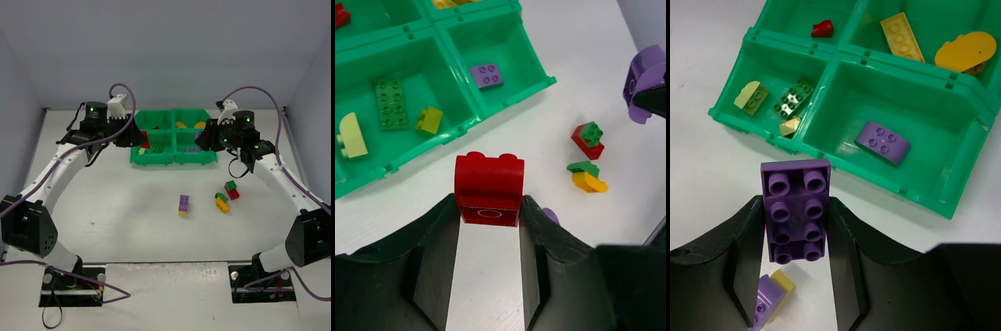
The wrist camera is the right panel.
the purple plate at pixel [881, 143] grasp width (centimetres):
3.0
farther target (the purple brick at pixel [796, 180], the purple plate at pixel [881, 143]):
purple plate
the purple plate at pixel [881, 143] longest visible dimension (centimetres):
5.8
